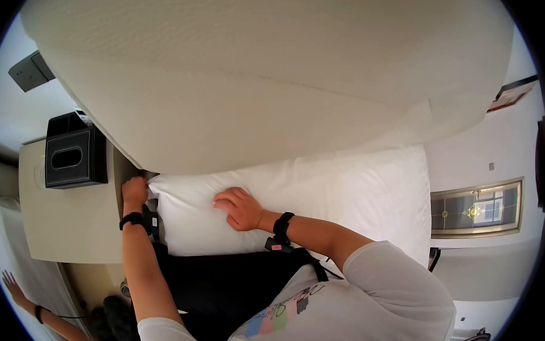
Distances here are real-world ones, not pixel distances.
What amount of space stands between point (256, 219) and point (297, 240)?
118 mm

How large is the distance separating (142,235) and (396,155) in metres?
1.087

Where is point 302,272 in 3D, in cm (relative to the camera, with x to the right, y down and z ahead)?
(7.2, 24.0, 39.3)

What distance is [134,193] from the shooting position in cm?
39.2

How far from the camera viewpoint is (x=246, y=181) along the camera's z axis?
48.9cm

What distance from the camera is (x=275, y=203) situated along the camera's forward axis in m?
0.516

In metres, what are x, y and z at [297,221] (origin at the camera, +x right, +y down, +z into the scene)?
(0.058, 0.119, 0.422)

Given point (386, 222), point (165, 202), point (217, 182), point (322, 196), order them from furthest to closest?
point (386, 222)
point (322, 196)
point (217, 182)
point (165, 202)

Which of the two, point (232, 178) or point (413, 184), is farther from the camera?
point (413, 184)

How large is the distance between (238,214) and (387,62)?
1.061 m

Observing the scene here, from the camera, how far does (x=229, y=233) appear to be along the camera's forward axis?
44.4 cm

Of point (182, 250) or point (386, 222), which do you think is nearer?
point (182, 250)

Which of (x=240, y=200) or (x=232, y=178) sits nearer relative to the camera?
(x=240, y=200)

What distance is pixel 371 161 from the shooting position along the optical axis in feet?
2.332

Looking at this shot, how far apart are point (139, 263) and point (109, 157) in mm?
281

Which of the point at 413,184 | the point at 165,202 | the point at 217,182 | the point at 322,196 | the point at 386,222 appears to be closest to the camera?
the point at 165,202

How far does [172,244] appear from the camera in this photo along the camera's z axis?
0.395 meters

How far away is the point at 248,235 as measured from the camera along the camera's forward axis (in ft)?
1.567

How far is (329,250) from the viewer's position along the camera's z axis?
344mm

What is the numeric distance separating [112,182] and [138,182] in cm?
8.1

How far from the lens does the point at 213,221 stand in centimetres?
42.0

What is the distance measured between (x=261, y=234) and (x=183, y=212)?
0.719 feet

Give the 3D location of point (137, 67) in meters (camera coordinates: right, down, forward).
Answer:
(-0.493, -0.379, 0.479)
